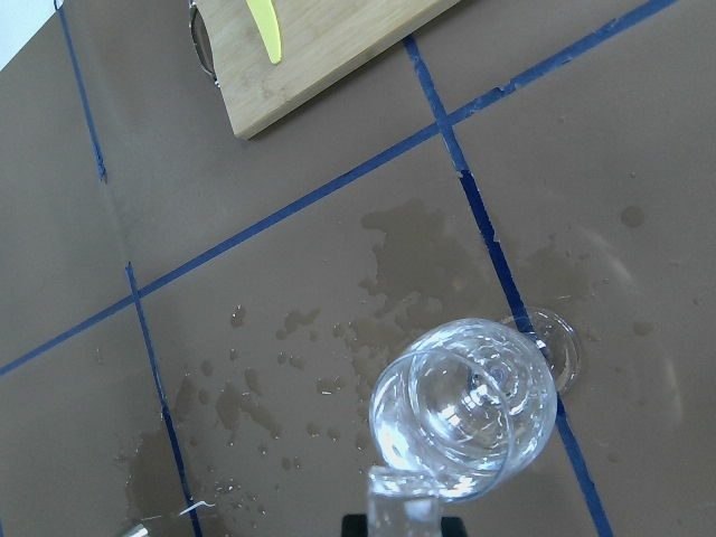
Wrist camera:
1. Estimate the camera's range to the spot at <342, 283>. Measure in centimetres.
It's 46.2 centimetres away.
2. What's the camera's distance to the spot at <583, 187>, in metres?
Somewhere near 0.367 metres.
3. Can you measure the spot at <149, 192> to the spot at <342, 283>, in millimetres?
About 273 millimetres.
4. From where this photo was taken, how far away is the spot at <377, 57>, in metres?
0.446 metres or so.
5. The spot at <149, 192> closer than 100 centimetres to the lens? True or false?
true
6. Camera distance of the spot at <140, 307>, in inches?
It's about 23.3 inches away.
